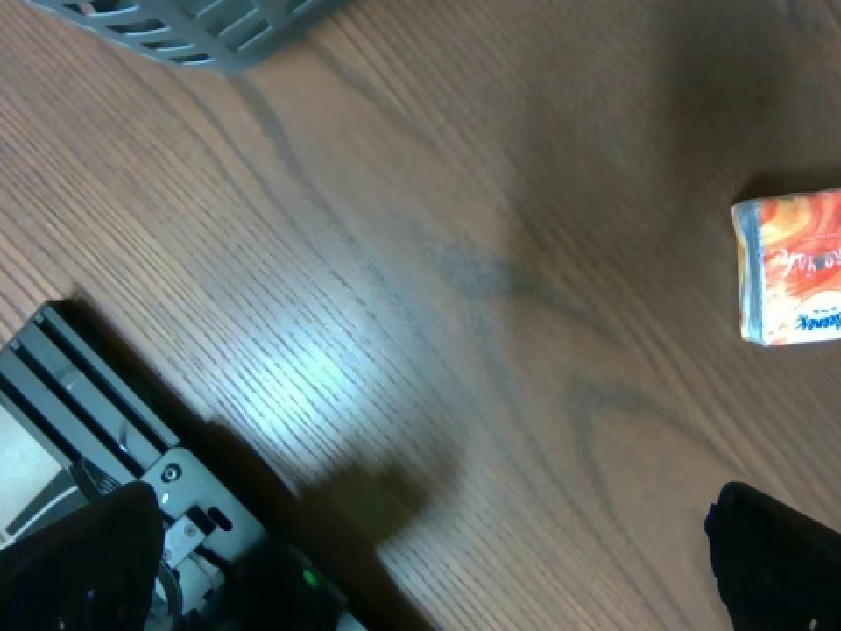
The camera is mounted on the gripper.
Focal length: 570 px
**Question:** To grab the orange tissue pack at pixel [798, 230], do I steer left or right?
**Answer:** I'd say right.

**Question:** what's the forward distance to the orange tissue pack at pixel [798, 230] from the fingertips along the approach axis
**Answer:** The orange tissue pack at pixel [798, 230] is 191 mm ahead.

